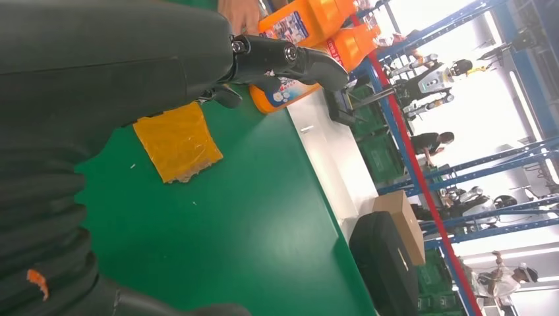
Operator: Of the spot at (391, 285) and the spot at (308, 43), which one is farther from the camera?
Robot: the spot at (391, 285)
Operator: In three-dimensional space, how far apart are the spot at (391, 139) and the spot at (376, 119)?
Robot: approximately 0.19 metres
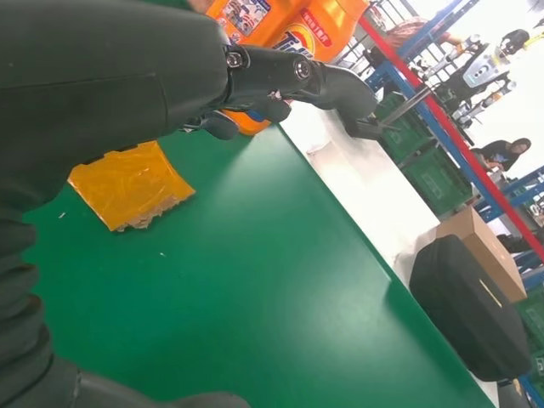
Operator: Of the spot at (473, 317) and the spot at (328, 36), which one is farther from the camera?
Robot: the spot at (473, 317)
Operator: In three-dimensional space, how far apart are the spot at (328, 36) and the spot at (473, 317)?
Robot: approximately 0.56 metres
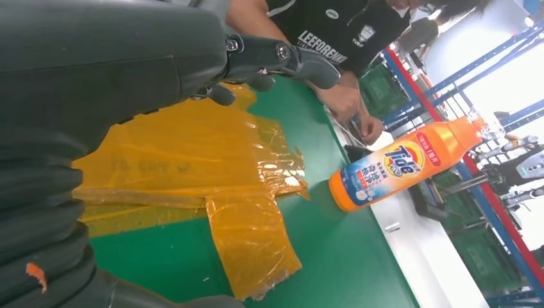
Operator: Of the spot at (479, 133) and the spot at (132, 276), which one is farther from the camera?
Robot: the spot at (479, 133)
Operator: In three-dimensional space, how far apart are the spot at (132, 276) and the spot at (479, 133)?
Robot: approximately 0.50 metres
